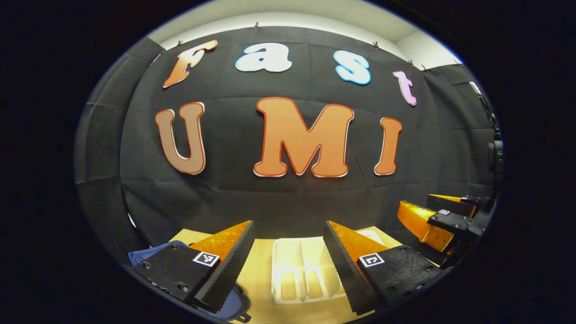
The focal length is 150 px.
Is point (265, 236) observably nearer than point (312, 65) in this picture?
No

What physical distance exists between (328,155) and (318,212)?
317 mm

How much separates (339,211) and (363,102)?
2.020 feet

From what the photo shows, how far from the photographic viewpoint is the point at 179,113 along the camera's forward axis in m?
0.48

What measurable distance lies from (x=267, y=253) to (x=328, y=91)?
32.82 inches

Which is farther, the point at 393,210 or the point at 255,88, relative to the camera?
the point at 393,210

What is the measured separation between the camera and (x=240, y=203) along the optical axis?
2.053 ft

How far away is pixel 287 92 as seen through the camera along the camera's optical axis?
0.53 meters

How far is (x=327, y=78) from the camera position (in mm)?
537

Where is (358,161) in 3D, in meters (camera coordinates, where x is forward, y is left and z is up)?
(0.606, -0.324, 0.020)

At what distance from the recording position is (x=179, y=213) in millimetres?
603

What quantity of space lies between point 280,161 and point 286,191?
0.537 ft

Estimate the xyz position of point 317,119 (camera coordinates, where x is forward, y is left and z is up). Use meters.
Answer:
(0.554, -0.118, 0.214)

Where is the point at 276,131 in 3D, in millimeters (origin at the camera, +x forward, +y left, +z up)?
(549, 44, 151)

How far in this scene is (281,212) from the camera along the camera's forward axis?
64.7 centimetres

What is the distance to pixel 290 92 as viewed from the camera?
0.53 meters

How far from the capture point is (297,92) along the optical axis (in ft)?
1.75

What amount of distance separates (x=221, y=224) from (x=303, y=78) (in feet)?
2.95

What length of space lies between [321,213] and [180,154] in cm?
75.2

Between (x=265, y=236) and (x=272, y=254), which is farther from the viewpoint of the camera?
(x=265, y=236)

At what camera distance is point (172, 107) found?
477mm
